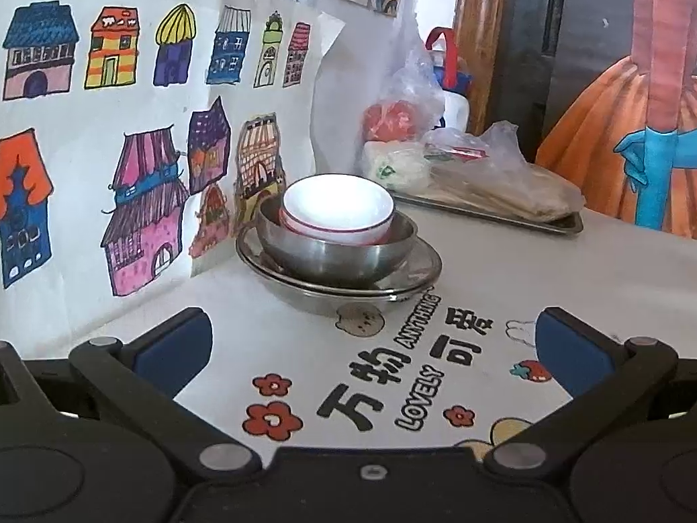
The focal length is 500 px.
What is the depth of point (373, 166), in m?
0.641
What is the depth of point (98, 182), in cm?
27.0
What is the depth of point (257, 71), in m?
0.413
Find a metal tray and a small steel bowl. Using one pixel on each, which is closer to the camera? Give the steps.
Metal tray: at (567, 226), depth: about 61.1 cm
Small steel bowl: at (313, 260), depth: about 34.4 cm
Depths: 34.4 < 61.1
Closer: small steel bowl
